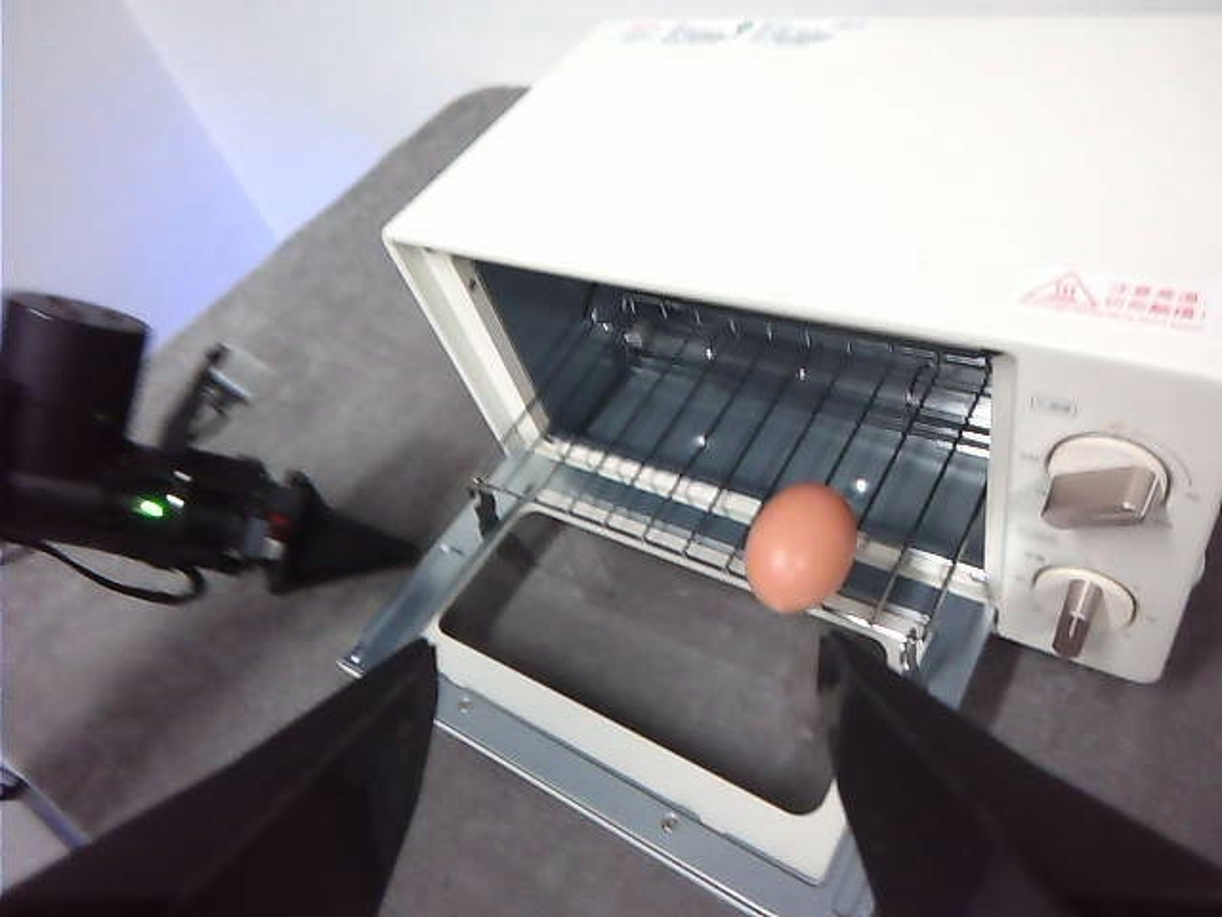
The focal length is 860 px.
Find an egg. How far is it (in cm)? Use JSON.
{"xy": [804, 533], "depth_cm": 37.3}
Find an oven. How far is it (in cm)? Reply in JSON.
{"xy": [701, 295], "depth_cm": 32.6}
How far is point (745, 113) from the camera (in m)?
0.398
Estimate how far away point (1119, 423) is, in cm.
26.4
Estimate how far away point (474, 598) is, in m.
0.512
